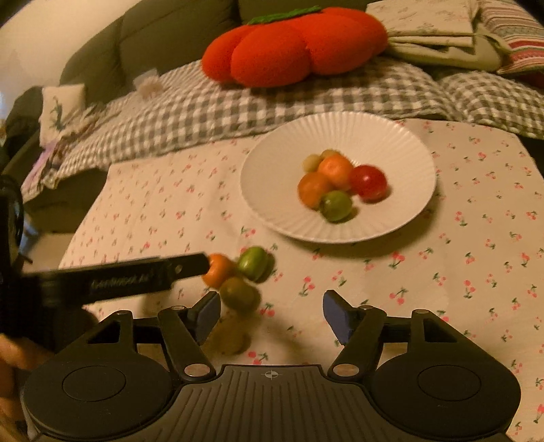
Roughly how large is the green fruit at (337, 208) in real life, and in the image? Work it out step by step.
Physical span ≈ 2.6 cm
Edge pixels: (327, 193), (344, 218)
Span in the image = √((344 - 327)² + (218 - 193)²) = 30 px
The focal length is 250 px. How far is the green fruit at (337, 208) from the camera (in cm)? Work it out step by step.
Depth = focal length · physical span / span in the image = 250 · 2.6 / 30 = 21.7 cm
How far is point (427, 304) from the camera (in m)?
0.178
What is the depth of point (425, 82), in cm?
32.1
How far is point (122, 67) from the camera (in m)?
0.799
